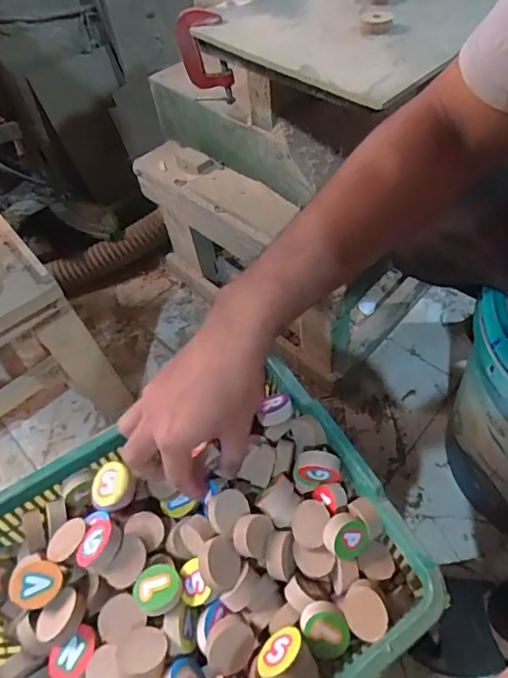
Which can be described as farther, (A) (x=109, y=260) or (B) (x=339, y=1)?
(A) (x=109, y=260)

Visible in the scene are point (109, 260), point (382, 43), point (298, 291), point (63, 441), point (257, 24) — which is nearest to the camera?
point (298, 291)

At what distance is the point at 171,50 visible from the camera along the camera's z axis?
109.6 centimetres

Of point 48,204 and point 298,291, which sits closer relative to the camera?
point 298,291

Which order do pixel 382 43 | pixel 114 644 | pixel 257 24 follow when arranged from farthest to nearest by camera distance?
pixel 257 24, pixel 382 43, pixel 114 644

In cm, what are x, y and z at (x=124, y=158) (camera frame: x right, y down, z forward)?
(-31.9, -45.1, 115.4)

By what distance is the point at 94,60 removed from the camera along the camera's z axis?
1054mm

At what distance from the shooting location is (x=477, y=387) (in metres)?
0.592

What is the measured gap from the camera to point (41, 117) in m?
1.017

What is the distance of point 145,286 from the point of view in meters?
1.078

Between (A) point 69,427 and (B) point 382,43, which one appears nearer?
(B) point 382,43

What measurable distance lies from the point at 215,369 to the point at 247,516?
0.120 metres

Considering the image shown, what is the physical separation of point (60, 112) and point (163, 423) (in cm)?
97.4

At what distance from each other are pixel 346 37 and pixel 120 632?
505 millimetres

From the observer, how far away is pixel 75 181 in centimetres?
115.7

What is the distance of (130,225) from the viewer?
108.0 cm

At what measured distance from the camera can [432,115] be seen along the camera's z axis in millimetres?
313

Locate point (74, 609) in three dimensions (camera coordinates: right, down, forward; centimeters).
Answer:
(-11.8, 17.6, 35.5)

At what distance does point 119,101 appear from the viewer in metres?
1.086

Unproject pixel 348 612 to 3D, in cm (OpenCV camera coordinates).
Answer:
(6.2, 17.1, 32.9)

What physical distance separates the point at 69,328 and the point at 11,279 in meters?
0.106

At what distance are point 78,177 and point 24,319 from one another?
68.1 centimetres

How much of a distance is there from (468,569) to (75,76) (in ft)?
3.985
